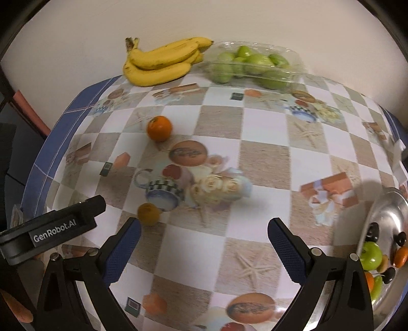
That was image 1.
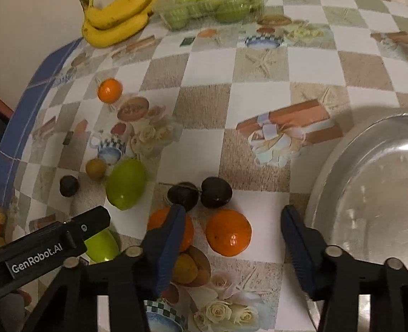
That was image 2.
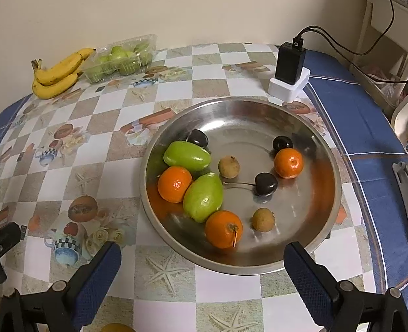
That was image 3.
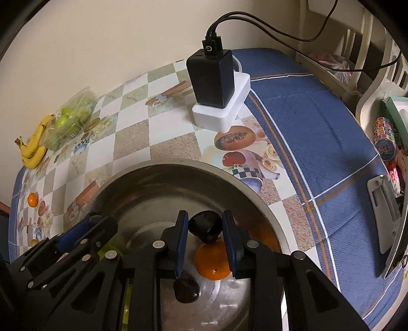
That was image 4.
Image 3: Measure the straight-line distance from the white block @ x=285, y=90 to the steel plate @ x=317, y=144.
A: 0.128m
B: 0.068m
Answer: A
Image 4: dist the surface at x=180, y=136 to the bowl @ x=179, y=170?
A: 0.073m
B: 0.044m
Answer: A
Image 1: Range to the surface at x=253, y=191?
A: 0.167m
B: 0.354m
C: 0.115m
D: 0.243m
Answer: A
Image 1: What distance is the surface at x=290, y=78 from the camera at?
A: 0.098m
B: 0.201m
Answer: B
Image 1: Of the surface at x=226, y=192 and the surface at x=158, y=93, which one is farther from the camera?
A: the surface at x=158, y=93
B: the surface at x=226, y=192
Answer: A
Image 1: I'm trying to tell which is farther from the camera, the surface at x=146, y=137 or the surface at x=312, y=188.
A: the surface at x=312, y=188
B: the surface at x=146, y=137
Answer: B
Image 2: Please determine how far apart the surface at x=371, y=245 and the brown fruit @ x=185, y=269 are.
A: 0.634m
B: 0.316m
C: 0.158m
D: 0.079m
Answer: C
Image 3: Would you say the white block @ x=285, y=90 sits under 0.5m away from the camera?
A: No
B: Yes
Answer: B
